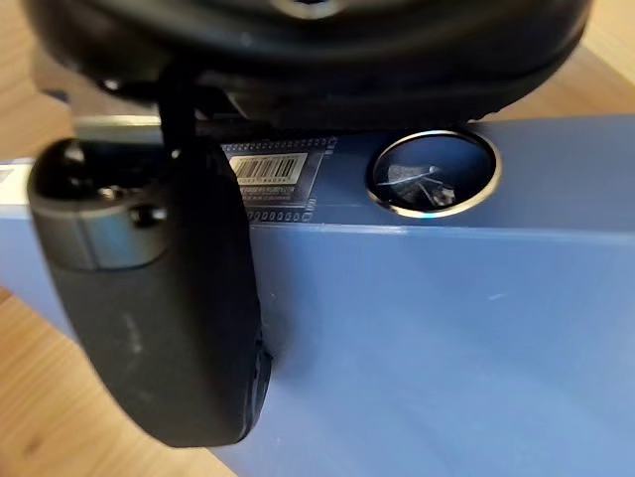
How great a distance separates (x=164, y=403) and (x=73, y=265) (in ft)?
0.12

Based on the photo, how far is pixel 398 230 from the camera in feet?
0.22

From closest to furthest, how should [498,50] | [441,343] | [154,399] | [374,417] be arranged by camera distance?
1. [498,50]
2. [154,399]
3. [441,343]
4. [374,417]

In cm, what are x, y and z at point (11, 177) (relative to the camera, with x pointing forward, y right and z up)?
(13.5, -14.3, 2.9)

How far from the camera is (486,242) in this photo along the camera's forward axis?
64 millimetres

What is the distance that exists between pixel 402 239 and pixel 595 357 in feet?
0.19

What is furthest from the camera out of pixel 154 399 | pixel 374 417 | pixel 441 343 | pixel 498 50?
pixel 374 417

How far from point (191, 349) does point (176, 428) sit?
1.04 inches

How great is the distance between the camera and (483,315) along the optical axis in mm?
75

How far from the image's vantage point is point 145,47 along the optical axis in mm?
43

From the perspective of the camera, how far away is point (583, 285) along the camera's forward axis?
64 mm

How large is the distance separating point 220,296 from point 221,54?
43mm

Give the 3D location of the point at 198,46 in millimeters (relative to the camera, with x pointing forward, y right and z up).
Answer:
(42, -18, 28)

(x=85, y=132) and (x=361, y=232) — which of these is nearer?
(x=85, y=132)

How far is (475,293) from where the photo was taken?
7.2 cm

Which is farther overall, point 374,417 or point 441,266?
point 374,417

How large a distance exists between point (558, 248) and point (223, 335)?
0.237ft

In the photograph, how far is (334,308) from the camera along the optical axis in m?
0.09

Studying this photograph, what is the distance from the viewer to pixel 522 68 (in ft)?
0.14

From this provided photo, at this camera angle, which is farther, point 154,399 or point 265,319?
point 265,319

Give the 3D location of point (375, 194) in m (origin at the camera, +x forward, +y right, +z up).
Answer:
(0.072, 0.013, 0.011)

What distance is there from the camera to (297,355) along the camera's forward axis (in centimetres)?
10.8
